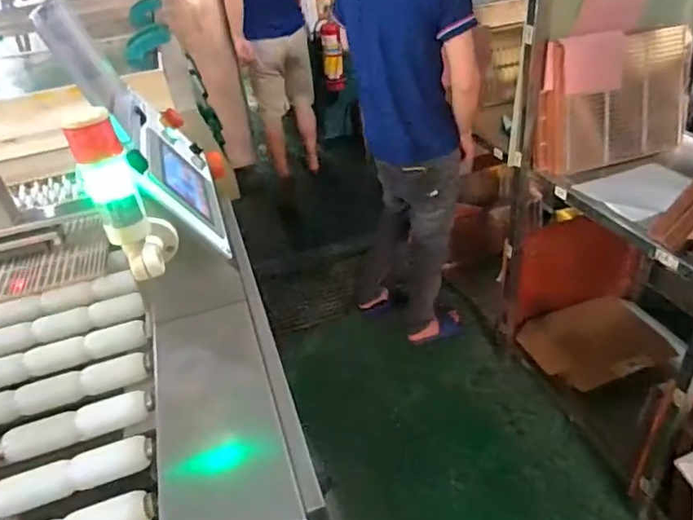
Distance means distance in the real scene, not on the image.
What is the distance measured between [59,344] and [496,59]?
2.041 metres

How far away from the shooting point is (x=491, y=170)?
94.41 inches

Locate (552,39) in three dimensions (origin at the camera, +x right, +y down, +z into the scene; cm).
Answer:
(52.9, -56.6, 131.0)

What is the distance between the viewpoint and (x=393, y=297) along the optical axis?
224.7 cm

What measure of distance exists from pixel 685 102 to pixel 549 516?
129.6 cm

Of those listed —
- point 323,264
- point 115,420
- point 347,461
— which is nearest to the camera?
point 115,420

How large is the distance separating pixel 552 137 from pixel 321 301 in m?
1.324

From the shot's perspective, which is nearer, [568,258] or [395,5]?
[395,5]

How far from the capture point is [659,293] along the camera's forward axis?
205.1 centimetres

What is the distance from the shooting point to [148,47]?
177.8 centimetres

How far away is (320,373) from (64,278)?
1312mm

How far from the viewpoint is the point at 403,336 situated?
86.14 inches

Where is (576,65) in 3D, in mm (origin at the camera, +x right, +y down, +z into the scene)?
(609, -513, 1347)

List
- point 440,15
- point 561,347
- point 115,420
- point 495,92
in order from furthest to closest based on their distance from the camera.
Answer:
point 495,92 > point 561,347 > point 440,15 > point 115,420

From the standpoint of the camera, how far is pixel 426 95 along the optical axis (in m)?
1.520

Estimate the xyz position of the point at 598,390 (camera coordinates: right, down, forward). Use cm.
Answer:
(83.0, 42.7, 169.4)

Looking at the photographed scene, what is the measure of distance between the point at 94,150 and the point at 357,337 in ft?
5.820

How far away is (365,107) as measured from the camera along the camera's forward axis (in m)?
1.643

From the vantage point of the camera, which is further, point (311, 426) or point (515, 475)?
point (311, 426)

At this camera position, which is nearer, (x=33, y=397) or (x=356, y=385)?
(x=33, y=397)

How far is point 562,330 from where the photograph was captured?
72.30 inches

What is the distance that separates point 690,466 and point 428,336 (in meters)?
1.088

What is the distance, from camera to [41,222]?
1.072m
